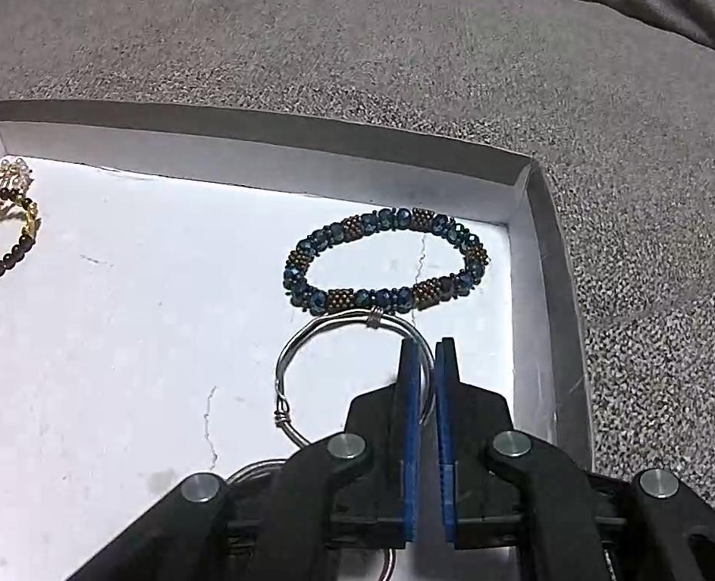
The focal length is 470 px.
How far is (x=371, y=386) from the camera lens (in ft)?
0.45

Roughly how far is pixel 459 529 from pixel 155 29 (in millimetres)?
379

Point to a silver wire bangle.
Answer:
[308, 332]

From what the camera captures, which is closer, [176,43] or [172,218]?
[172,218]

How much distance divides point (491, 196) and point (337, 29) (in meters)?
0.22

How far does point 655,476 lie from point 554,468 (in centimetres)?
1.9

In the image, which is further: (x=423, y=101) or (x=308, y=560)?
(x=423, y=101)

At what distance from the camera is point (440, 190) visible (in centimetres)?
17.4

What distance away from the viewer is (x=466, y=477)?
0.253ft

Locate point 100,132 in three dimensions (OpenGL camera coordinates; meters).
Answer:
(-0.124, 0.070, -0.188)

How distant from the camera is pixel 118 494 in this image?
11.1 centimetres

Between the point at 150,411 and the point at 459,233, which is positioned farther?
the point at 459,233

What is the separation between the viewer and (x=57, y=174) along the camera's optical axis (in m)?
0.20

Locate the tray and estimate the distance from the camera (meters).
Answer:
[549,291], 0.131 meters

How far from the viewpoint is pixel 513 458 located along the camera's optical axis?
0.08 m

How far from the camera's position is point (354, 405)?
3.94 inches

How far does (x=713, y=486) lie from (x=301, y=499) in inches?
5.17

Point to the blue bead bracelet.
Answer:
(387, 268)

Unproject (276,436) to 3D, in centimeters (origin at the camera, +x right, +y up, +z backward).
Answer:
(-2.3, -4.1, -12.6)

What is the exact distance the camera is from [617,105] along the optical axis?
0.27 metres
